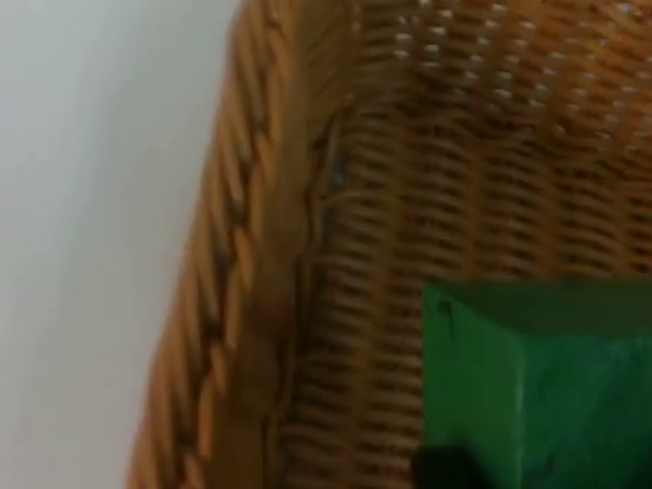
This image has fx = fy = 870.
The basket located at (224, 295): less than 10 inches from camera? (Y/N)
Y

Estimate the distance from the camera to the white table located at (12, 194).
9.2 inches.

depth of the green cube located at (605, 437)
The green cube located at (605, 437) sits about 3.7 inches away.

